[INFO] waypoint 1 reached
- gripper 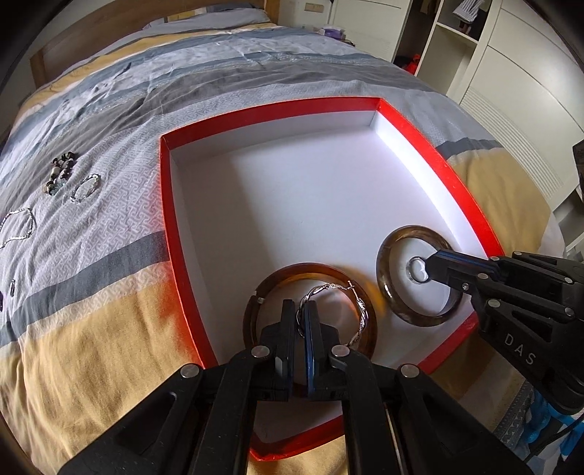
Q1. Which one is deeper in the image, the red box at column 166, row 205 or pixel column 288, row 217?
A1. Pixel column 288, row 217.

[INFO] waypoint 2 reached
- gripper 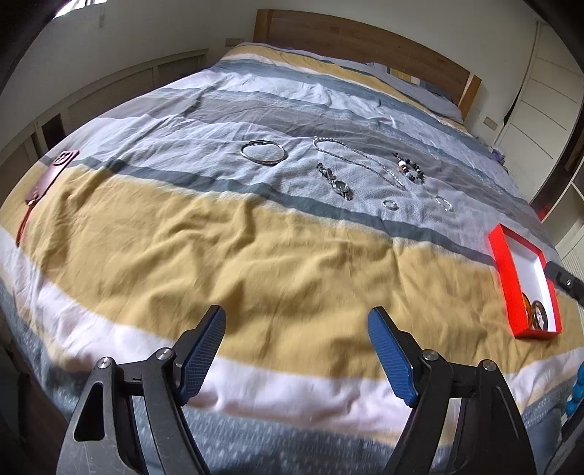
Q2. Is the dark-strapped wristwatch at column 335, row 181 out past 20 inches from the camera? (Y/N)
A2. N.

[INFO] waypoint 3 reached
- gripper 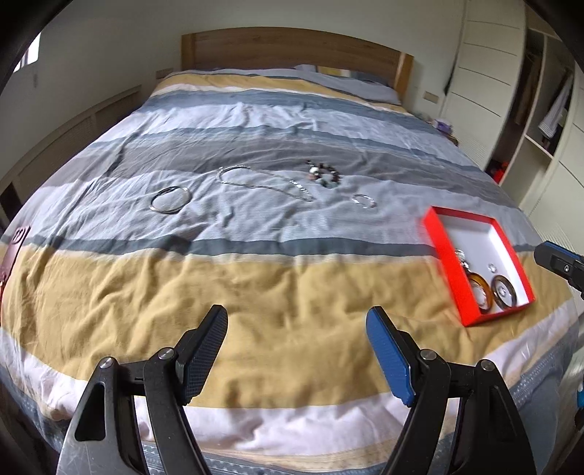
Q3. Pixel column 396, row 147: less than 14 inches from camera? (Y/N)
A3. N.

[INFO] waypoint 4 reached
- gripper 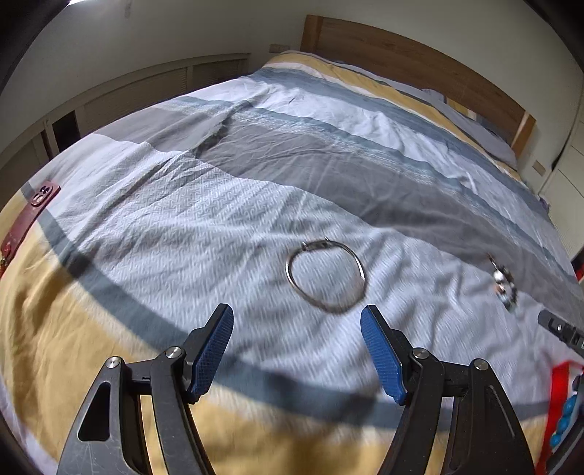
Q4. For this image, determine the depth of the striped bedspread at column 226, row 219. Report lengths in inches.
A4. ~7.9 inches.

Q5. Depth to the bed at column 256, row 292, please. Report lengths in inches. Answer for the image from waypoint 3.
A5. ~9.0 inches.

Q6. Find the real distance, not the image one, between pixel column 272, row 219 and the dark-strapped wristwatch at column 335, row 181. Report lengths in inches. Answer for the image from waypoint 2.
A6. ~4.9 inches.

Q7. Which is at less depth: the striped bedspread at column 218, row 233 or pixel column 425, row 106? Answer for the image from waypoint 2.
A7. The striped bedspread at column 218, row 233.

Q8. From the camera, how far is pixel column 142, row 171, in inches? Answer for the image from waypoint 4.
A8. ~8.5 inches.

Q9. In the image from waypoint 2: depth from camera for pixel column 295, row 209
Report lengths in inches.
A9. ~9.9 inches.

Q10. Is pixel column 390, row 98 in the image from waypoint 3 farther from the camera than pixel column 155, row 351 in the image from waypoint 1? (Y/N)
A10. Y.

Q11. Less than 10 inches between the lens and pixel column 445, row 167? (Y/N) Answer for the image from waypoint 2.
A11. N.

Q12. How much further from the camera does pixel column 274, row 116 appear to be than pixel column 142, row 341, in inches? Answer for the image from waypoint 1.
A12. ~2.5 inches.

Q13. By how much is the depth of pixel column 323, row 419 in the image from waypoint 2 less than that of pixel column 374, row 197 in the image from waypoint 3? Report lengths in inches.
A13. 10.0 inches.

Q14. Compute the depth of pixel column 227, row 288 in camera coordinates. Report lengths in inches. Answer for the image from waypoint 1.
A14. ~4.9 inches.

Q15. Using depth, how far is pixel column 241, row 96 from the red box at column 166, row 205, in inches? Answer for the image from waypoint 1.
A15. ~8.1 inches.

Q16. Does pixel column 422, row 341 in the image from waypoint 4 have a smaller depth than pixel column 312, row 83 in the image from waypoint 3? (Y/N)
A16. Y.

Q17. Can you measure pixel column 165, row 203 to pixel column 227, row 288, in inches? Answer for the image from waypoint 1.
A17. ~2.4 inches.

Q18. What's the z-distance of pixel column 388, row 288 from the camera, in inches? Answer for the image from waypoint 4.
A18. ~7.4 inches.

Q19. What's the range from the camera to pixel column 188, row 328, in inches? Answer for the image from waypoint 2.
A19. ~6.1 inches.

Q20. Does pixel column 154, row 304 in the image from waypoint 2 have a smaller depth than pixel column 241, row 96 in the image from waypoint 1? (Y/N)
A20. Y.

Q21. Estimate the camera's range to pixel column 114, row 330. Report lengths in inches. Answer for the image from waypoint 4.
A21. ~4.6 inches.

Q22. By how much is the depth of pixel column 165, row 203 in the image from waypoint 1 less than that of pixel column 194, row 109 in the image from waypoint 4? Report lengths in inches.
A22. 11.0 inches.

